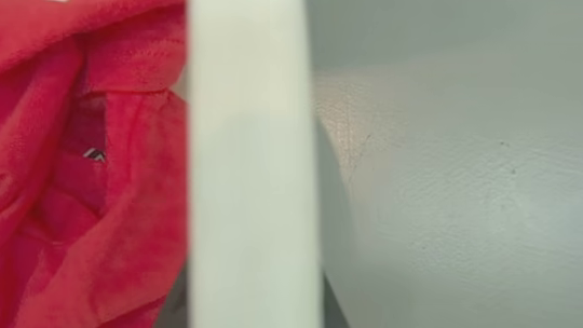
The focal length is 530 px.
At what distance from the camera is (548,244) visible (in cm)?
24.6

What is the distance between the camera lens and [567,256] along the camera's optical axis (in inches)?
9.61

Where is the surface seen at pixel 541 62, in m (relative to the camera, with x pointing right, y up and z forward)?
(0.115, 0.047, 0.255)

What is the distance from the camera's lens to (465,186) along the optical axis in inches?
10.10

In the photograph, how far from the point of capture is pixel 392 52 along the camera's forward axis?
270 mm

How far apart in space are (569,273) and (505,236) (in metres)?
0.032

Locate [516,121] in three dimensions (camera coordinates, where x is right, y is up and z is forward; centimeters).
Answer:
(10.5, 2.0, 25.5)

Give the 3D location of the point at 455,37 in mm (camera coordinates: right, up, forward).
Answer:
(78, 60, 266)

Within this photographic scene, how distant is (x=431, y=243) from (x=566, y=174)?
0.068m

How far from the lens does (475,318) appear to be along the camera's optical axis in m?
0.247

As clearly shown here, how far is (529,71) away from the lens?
0.841 feet

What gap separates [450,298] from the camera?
0.821ft

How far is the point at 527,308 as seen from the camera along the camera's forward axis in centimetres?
24.5

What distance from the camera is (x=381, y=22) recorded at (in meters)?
0.273
